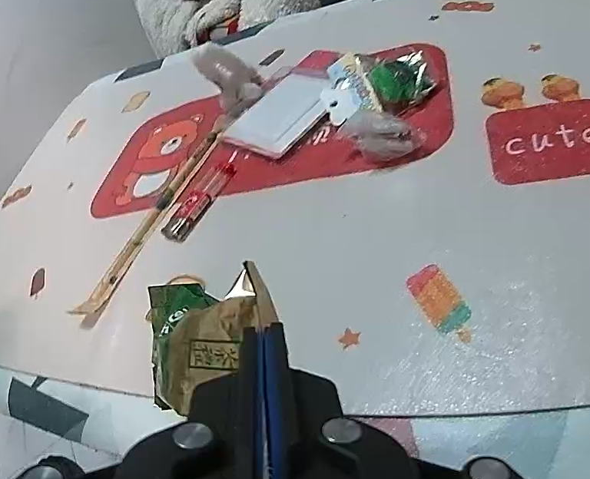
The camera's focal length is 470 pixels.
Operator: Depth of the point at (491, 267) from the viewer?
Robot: 24.7 cm
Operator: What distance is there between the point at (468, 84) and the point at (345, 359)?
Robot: 24.8 cm
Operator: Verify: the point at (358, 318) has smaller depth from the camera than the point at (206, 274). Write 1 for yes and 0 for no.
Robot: 1
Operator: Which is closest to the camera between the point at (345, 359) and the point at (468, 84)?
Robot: the point at (345, 359)
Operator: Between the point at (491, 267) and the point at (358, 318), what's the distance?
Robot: 8.0 cm
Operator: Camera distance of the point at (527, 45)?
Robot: 35.9 cm
